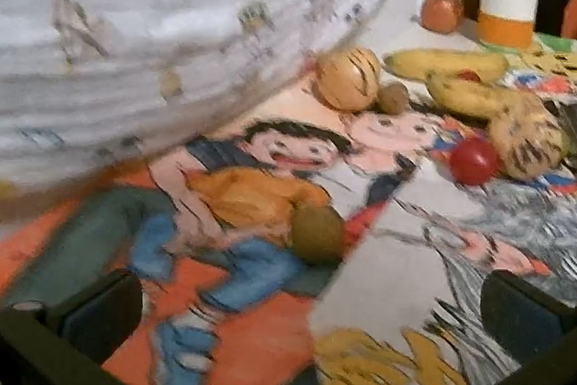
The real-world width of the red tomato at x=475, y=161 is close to 32 millimetres.
